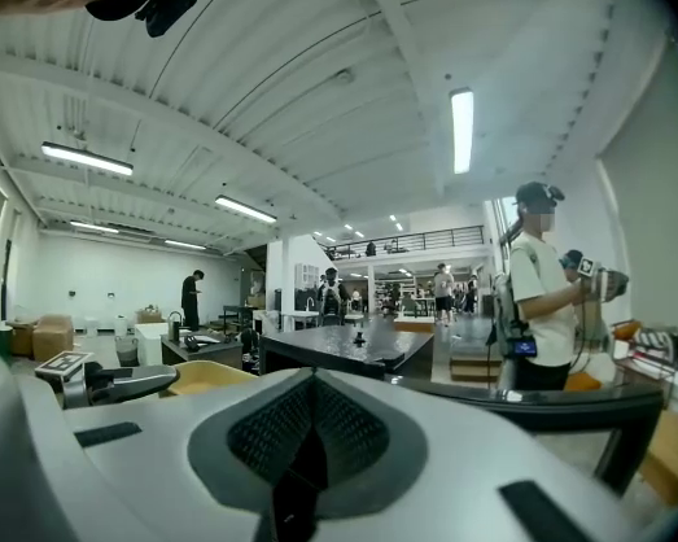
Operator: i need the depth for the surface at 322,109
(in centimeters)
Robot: 146.6 cm
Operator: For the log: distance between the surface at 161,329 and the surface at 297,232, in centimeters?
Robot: 309.5 cm
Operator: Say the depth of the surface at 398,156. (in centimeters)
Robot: 214.3 cm
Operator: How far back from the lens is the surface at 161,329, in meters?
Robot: 2.103 m
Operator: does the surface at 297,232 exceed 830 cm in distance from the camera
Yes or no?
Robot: no
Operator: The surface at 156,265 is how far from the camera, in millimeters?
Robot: 3772 mm
